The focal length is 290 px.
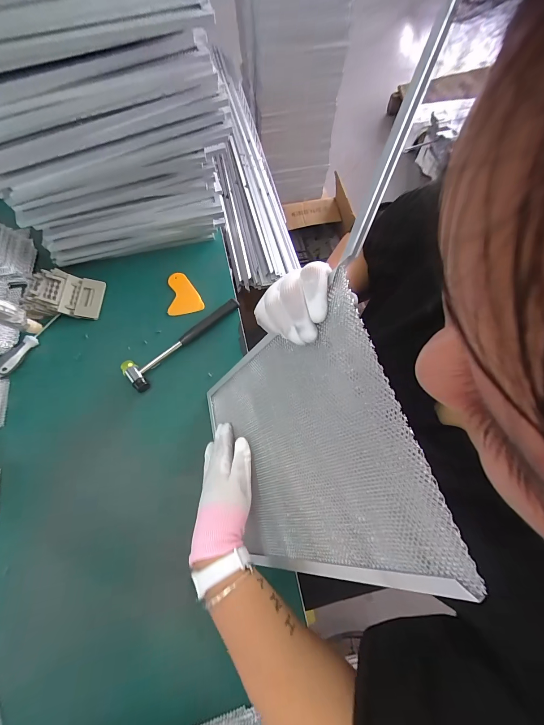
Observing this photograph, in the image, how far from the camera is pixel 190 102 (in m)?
0.408

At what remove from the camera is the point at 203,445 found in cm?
52.9

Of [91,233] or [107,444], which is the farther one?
[91,233]

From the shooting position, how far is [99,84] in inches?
13.74

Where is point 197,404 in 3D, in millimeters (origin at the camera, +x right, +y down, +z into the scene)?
(-138, 79, 541)

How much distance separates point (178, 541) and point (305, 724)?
11.44 inches

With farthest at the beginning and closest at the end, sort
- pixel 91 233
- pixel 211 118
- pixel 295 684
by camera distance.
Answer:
pixel 91 233, pixel 211 118, pixel 295 684

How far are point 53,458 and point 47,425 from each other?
0.190ft

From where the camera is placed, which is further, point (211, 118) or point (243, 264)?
point (243, 264)

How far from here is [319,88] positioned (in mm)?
1166

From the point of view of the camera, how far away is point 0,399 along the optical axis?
513 millimetres

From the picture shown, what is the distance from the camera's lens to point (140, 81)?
0.361 metres

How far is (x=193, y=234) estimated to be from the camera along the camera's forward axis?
607 millimetres

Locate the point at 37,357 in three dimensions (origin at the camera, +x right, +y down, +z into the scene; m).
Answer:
(-0.432, -0.009, 0.538)

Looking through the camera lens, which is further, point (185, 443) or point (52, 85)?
point (185, 443)

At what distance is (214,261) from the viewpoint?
63.3 centimetres

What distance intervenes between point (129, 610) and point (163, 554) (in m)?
0.077

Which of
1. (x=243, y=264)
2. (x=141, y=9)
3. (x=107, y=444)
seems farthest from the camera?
(x=243, y=264)

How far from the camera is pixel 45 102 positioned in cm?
34.6

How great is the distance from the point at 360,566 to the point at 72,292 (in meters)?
0.646

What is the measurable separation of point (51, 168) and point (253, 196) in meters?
0.601

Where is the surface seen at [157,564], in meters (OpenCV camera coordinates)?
(-0.178, 0.314, 0.453)

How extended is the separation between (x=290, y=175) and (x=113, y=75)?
1.303 metres
